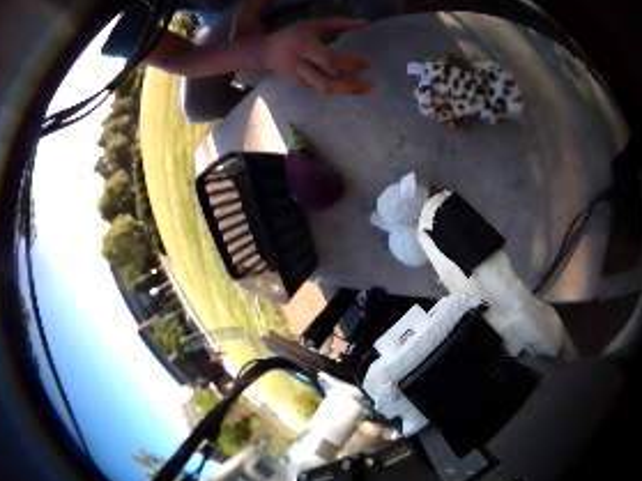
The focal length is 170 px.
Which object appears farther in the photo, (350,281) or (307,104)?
(350,281)

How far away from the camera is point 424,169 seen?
0.248m

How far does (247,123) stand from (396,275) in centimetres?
57.5

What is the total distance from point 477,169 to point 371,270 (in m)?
0.295

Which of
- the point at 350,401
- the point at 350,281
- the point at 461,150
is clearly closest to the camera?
the point at 461,150

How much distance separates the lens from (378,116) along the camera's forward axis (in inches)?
10.03

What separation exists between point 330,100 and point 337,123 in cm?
5.3

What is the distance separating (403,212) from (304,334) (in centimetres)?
37.4

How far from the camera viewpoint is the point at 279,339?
18.77 inches

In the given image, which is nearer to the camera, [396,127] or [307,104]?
[396,127]

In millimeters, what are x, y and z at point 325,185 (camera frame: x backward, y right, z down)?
(-295, 7, -96)

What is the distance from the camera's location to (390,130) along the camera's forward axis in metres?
0.254

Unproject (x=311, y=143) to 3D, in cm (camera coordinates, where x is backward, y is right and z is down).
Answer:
(-34.8, -2.2, -20.7)

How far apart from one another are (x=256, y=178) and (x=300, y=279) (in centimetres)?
24.3

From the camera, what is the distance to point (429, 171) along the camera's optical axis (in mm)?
244

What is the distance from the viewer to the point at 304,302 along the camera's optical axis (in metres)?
1.586

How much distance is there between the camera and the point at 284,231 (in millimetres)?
363

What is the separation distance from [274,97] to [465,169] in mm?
442

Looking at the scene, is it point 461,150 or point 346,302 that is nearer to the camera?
point 461,150

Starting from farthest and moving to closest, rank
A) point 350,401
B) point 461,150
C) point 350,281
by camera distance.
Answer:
point 350,281
point 350,401
point 461,150

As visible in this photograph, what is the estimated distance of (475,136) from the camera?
17.9cm

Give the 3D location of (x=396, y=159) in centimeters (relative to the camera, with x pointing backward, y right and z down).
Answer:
(-26.8, 12.8, -14.0)

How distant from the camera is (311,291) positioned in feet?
4.752
